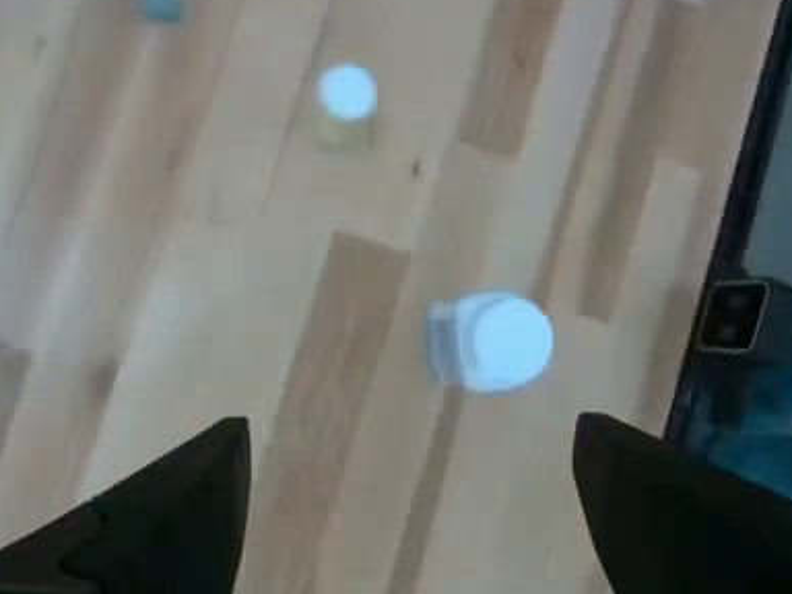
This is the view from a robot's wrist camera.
Input: Confirm or deny: the round white cap at (347, 85) is wider than 1 cm. (yes/no)
Output: Yes
